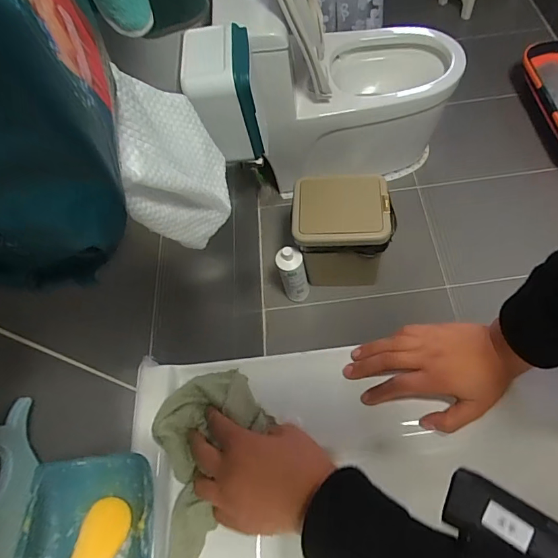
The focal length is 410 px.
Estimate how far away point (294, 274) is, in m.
1.19
